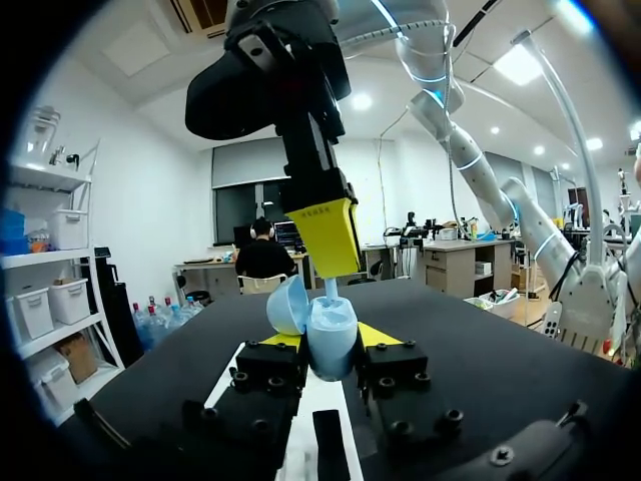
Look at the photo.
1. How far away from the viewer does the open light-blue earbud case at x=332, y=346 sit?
I'd say 9.2 cm.
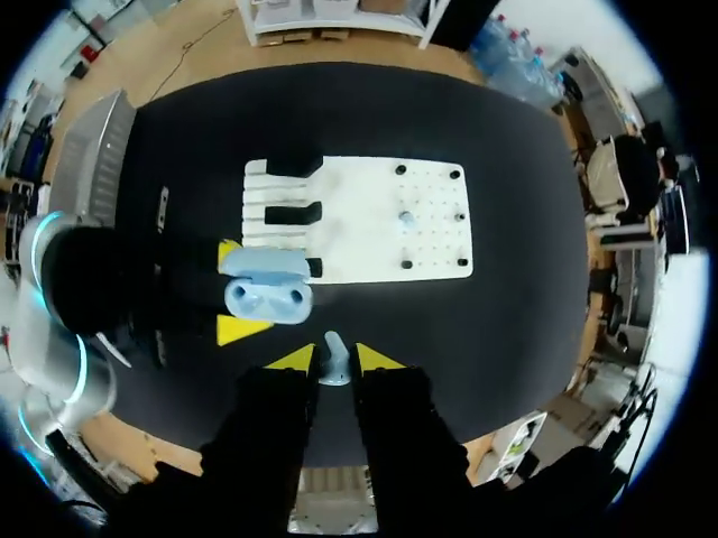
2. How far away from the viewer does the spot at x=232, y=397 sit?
I'd say 27.9 cm.
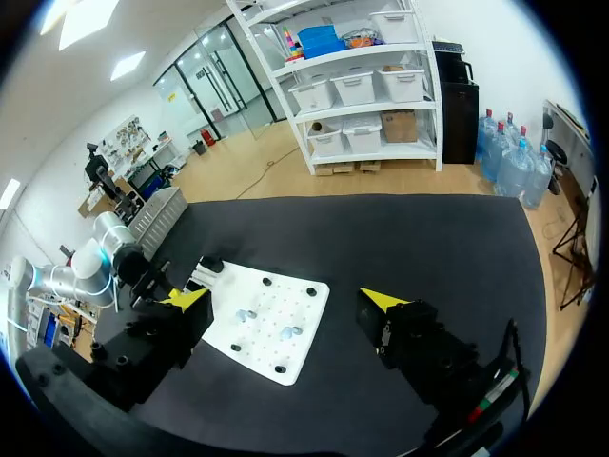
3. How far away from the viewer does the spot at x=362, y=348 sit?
I'd say 20.6 cm.
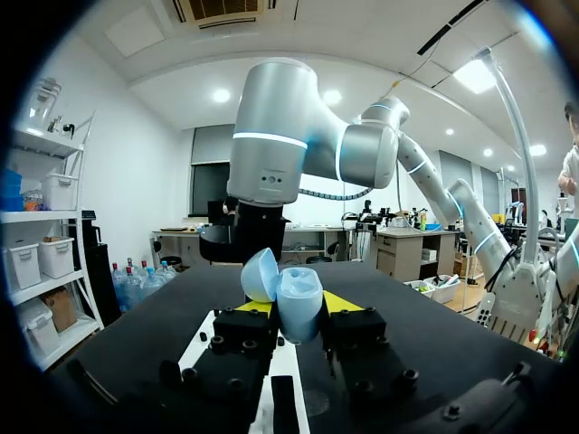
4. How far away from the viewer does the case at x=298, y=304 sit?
I'd say 9.4 cm.
